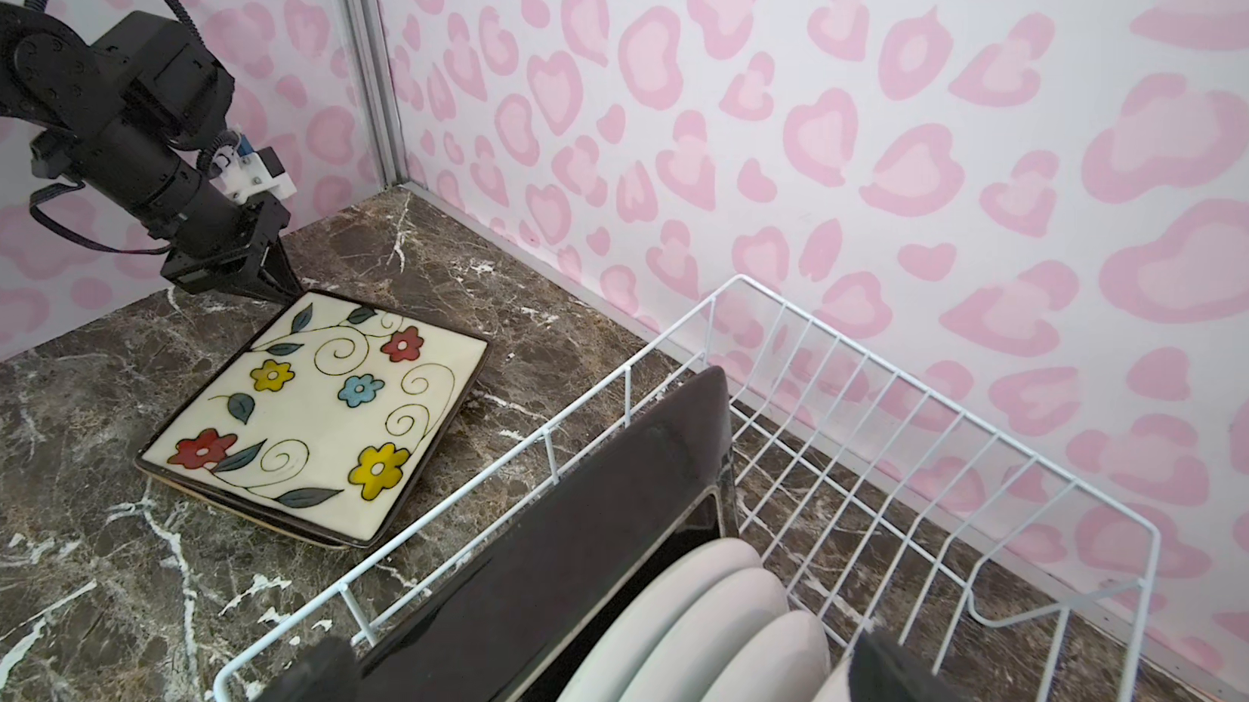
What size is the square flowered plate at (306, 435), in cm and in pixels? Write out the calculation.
Actual size ≈ 21.5 cm
Opposite edges: (248, 517), (371, 305)
Size in the image = √((371 − 248)² + (517 − 305)²) = 245 px
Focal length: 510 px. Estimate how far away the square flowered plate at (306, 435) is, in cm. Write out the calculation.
Distance from the camera = focal length × actual size ÷ size in the image = 510 × 21.5 ÷ 245 = 44.8 cm
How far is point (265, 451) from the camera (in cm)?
40.0
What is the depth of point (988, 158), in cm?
33.5
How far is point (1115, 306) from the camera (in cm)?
33.2
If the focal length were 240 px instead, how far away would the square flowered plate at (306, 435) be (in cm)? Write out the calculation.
Distance from the camera = focal length × actual size ÷ size in the image = 240 × 21.5 ÷ 245 = 21.1 cm
